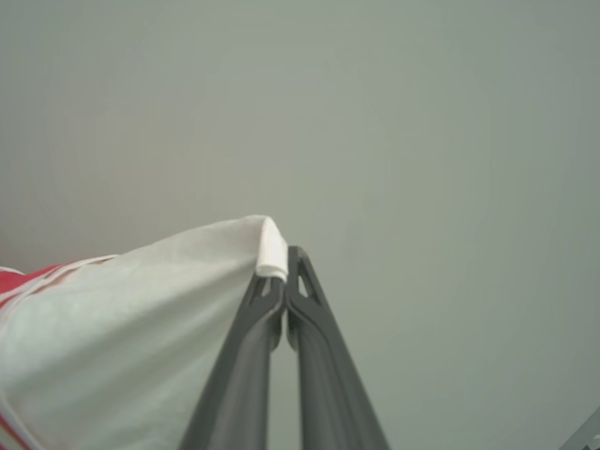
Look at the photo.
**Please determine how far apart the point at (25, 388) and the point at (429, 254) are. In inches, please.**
12.1 inches

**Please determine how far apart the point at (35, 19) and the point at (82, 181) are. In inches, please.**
5.6 inches

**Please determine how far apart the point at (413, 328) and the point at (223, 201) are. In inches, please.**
8.9 inches

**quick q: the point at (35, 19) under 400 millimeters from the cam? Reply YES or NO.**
YES

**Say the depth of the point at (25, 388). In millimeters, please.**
112 millimeters

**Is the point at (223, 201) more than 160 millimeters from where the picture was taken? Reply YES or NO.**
YES

